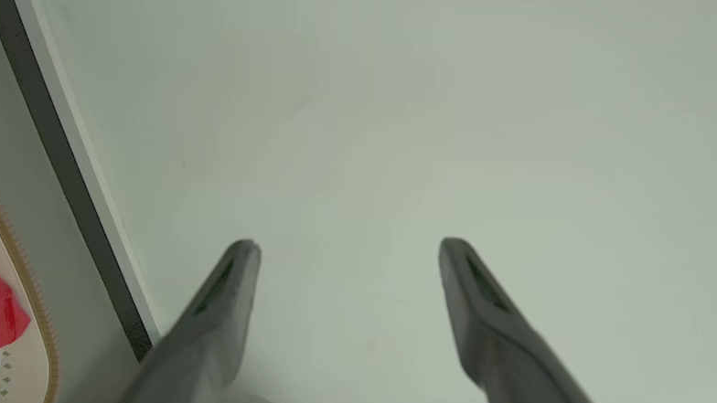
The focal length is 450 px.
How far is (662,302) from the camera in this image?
0.67 metres

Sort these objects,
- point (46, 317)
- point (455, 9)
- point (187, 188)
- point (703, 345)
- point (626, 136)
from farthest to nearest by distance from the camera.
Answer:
point (703, 345) > point (187, 188) > point (626, 136) > point (455, 9) > point (46, 317)

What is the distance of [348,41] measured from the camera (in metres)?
0.53

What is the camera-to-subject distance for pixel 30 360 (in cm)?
42.5

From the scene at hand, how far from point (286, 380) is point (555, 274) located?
501 mm

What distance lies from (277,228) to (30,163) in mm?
346

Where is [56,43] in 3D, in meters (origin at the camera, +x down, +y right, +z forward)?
(-0.199, -0.377, 0.541)

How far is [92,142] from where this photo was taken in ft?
1.98

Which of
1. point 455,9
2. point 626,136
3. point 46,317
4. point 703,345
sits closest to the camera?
point 46,317

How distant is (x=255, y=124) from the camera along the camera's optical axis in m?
0.58

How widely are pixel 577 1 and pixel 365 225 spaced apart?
1.206 feet

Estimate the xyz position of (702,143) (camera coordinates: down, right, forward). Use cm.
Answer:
(-7.1, 41.7, 55.3)

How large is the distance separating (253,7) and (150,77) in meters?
0.16

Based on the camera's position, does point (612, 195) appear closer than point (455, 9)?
No

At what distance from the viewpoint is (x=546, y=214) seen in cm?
61.7

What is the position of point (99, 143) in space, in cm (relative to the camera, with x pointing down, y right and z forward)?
(-8.1, -36.0, 60.5)

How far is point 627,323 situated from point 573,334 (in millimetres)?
79

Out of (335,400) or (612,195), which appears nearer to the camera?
(612,195)

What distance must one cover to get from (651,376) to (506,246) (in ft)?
1.22

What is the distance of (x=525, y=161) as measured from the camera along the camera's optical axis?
583mm

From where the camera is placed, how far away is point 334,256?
0.67m

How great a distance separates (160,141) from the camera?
23.54 inches

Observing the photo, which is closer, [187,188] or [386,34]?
[386,34]
